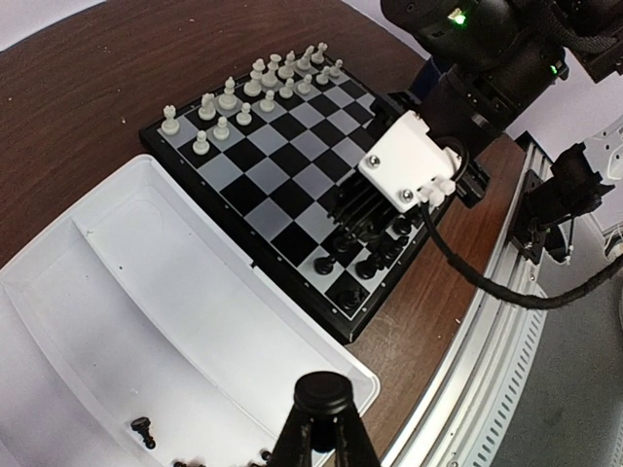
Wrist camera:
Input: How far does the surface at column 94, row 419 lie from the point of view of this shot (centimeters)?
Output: 18.4 centimeters
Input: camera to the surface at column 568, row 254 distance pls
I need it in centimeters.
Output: 45.0 centimeters
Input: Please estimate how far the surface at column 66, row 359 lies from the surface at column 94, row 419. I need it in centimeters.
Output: 5.2 centimeters
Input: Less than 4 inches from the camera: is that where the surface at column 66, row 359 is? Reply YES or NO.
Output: NO
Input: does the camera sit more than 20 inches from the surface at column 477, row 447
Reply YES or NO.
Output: NO
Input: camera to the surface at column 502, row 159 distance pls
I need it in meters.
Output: 0.490 meters
